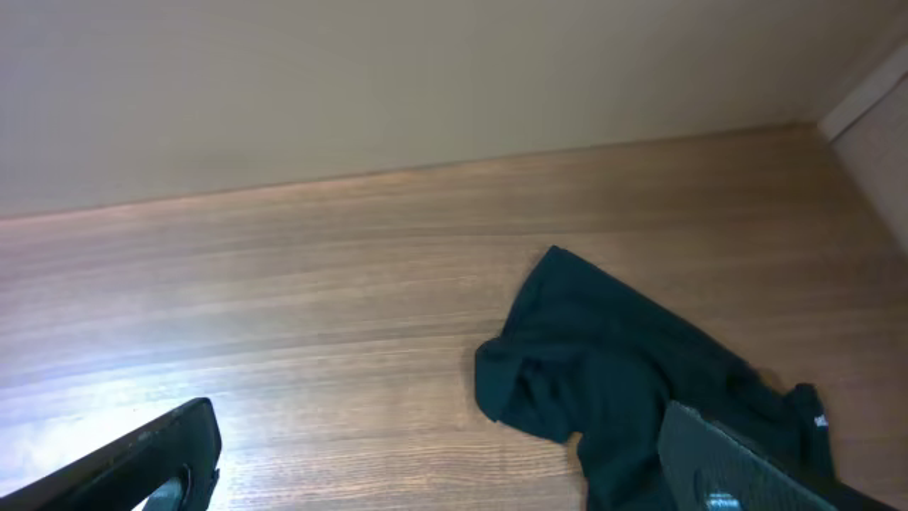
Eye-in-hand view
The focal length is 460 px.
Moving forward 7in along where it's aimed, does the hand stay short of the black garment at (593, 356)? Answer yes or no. Yes.
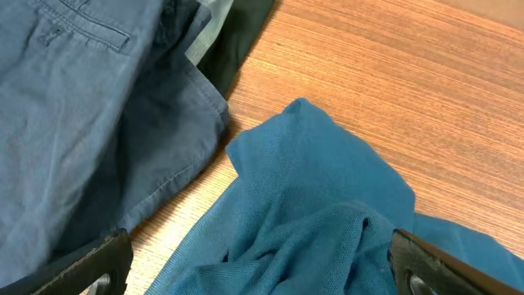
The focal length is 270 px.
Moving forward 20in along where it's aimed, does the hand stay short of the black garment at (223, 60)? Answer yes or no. No.
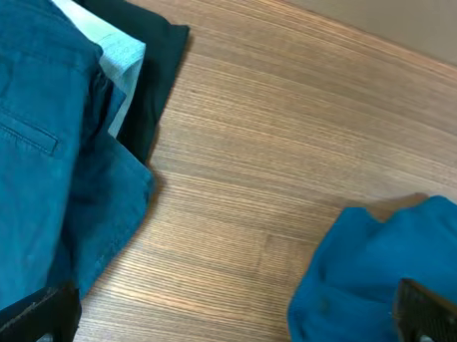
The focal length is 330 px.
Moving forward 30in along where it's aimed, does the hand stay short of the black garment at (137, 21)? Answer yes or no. No.
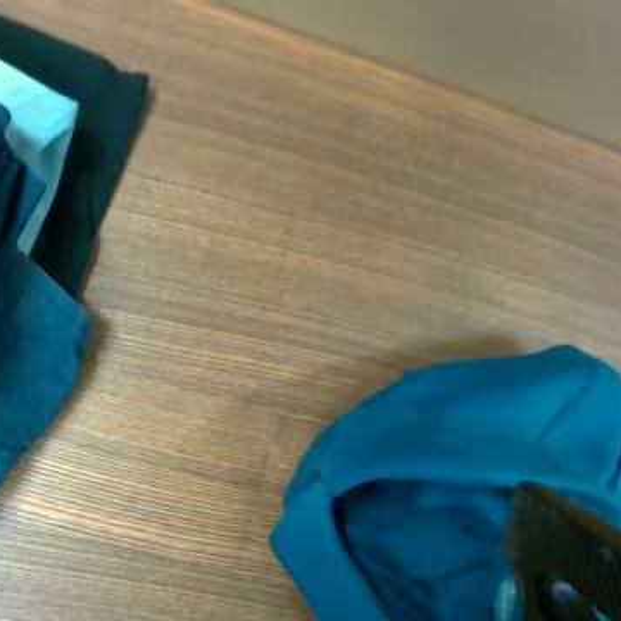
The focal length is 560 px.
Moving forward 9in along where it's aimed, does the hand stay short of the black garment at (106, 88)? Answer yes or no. Yes.
